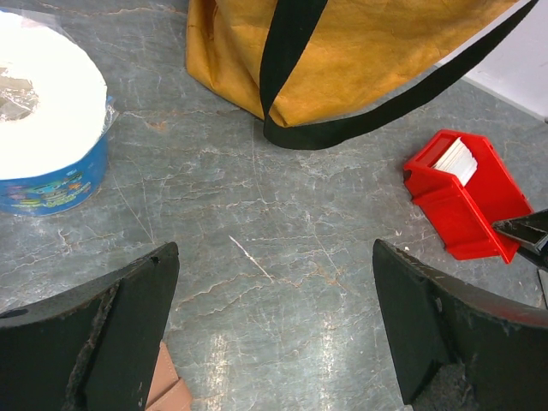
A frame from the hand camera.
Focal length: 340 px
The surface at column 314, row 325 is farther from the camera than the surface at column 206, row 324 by 0.052 m.
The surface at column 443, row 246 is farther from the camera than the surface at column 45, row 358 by 0.436 m.
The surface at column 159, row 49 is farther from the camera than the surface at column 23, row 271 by 0.103 m.
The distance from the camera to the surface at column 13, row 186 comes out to 0.200 m.
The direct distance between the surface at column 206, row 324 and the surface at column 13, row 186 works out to 0.195 m.
